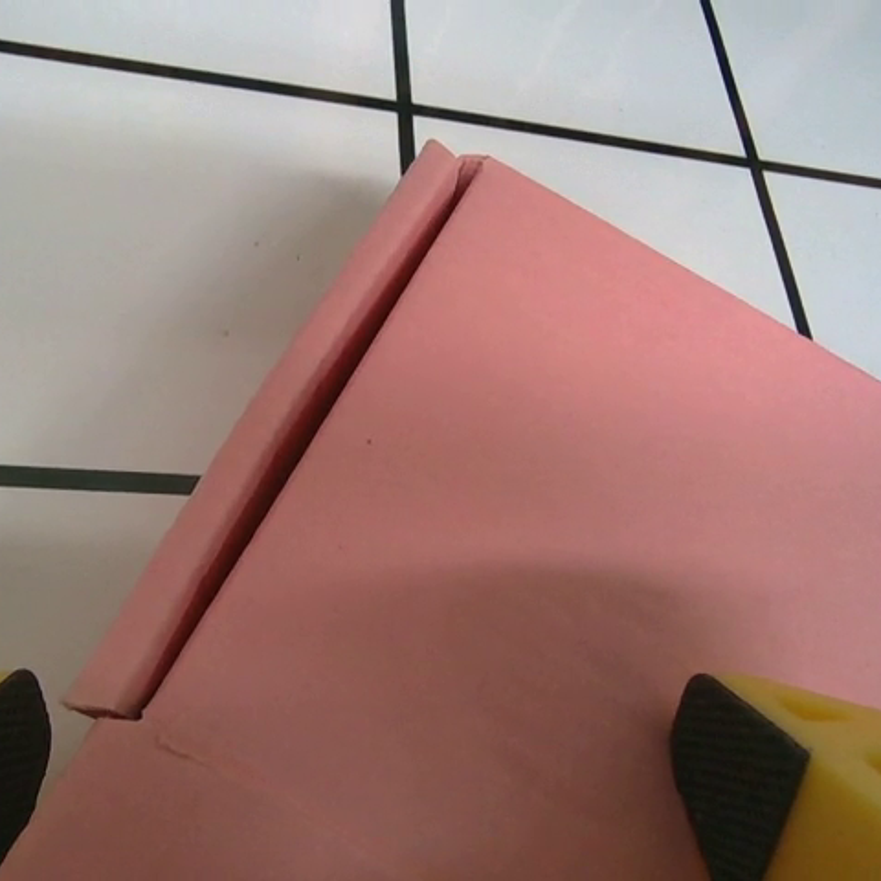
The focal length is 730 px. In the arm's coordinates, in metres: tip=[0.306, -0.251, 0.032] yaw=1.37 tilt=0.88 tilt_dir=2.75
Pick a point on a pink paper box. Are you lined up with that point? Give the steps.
Pink paper box: pixel (413, 619)
Where the gripper would land, going straight down: (361, 709)
Offset right in the image: about 0.005 m
Offset up in the image: about 0.010 m
Image right, in the arm's axes = (cos(yaw), sin(yaw)) = (cos(1.37), sin(1.37)) = (0.199, 0.980)
Image up, in the arm's axes = (-sin(yaw), cos(yaw)) = (-0.980, 0.199)
Move = offset right * image right + offset up * image up = 0.005 * (0.199, 0.980) + 0.010 * (-0.980, 0.199) = (-0.009, 0.007) m
Goal = tip + move = (0.306, -0.251) + (-0.009, 0.007) = (0.297, -0.244) m
Length of the move = sqrt((-0.009)^2 + 0.007^2) = 0.011 m
Lined up (within 0.02 m)? 0.011 < 0.02, so yes
